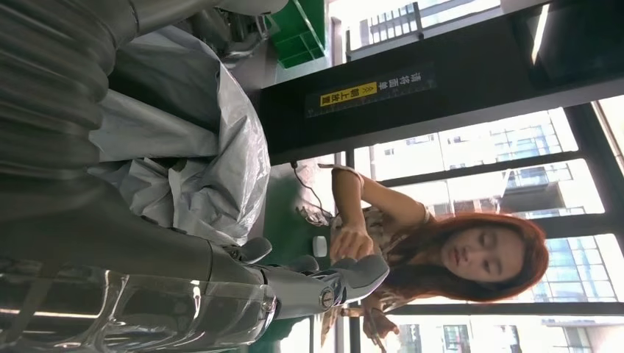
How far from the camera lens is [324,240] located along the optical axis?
828 mm
